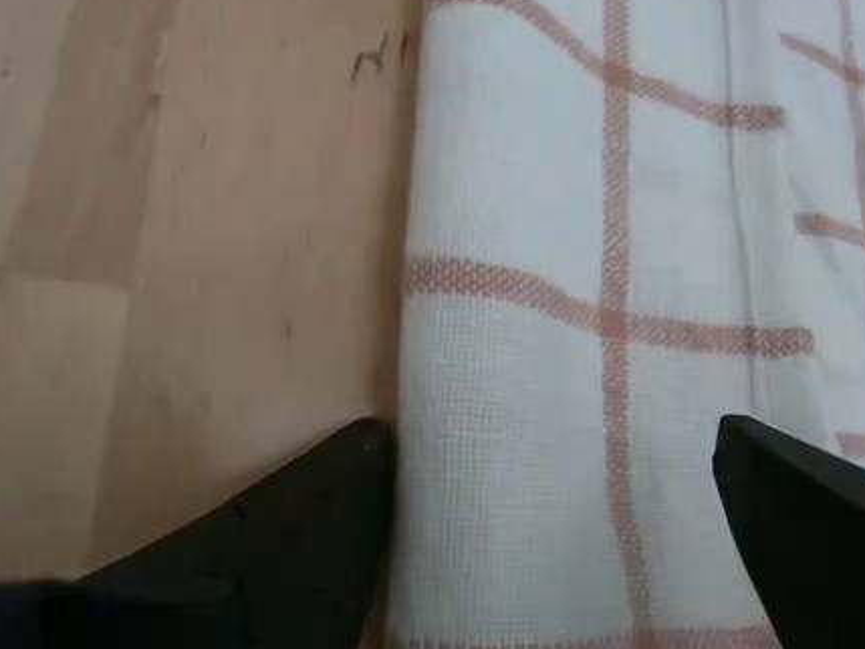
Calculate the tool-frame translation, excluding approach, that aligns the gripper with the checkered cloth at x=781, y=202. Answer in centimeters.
5.4 to the right, 3.2 up
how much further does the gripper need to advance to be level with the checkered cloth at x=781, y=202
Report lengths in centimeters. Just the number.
5.8
